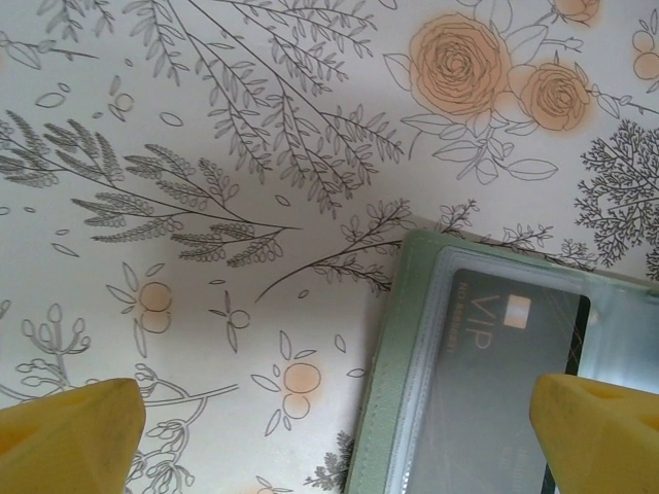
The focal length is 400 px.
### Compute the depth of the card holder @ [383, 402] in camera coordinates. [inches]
About 5.6 inches

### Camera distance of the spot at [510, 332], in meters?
About 0.141 meters

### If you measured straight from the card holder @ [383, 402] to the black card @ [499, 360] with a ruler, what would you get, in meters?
About 0.044 meters

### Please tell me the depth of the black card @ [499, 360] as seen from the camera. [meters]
About 0.140 meters

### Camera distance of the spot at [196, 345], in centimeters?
About 13.8 centimeters

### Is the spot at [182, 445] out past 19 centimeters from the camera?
No

